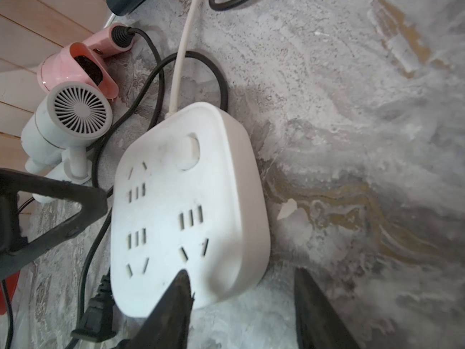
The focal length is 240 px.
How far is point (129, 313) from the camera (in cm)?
12.4
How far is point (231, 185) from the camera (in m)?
0.105
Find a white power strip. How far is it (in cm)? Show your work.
Position in the image: (189, 214)
Edge pixels: (166, 119), (199, 307)
Apparent size = sqrt((199 - 166)^2 + (307 - 119)^2) = 191 px
Real size: about 9.2 cm
Distance = focal length * real size / apparent size = 240 * 9.2 / 191 = 11.6 cm
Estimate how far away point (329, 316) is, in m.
0.069
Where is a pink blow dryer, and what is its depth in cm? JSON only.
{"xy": [77, 64], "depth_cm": 27.6}
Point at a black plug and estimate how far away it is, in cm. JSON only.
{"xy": [93, 330], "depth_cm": 17.6}
